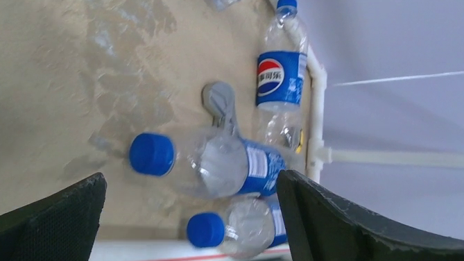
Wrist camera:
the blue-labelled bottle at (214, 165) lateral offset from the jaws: 1.0 centimeters right
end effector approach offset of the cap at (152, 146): 4.5 centimeters
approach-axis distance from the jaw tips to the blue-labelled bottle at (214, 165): 6.3 centimeters
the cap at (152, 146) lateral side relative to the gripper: left
